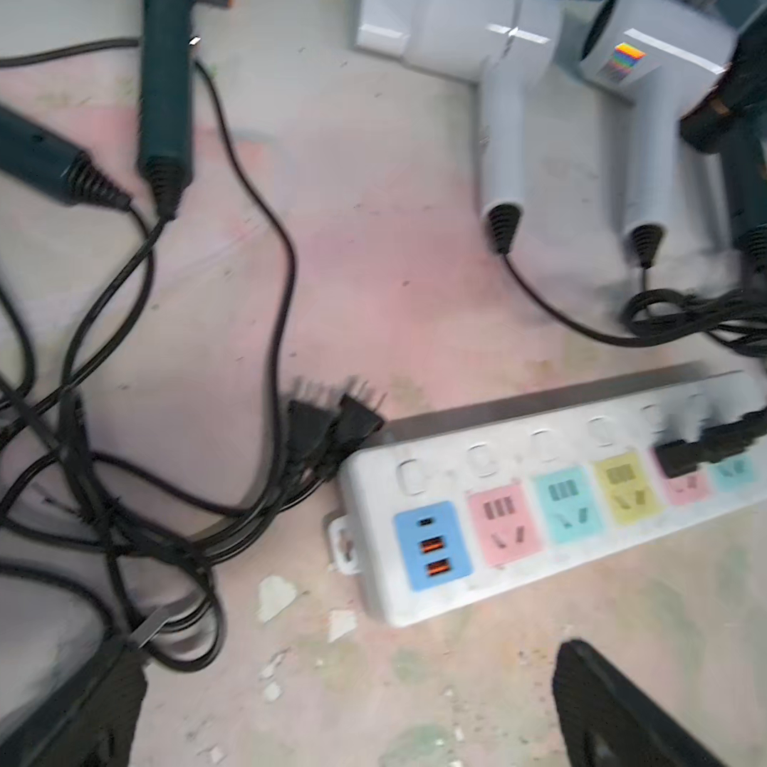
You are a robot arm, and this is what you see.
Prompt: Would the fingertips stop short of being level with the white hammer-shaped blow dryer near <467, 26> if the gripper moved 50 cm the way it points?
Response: no

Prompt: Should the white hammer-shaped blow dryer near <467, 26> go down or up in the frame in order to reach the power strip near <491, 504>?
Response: down

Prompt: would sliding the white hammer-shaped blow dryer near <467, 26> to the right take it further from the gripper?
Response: yes

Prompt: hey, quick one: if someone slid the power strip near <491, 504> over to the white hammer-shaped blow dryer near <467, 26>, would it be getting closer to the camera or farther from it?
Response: farther

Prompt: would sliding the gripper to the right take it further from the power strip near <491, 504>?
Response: no

